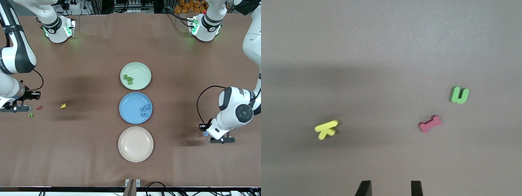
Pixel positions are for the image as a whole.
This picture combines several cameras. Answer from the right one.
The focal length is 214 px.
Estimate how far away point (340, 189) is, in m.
0.35
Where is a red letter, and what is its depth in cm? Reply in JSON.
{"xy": [430, 123], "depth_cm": 32.8}
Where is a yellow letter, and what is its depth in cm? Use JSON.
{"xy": [327, 128], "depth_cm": 31.5}
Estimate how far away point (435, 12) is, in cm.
29.3
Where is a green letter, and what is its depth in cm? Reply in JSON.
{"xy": [459, 95], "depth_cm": 32.6}
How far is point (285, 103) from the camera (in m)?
0.31
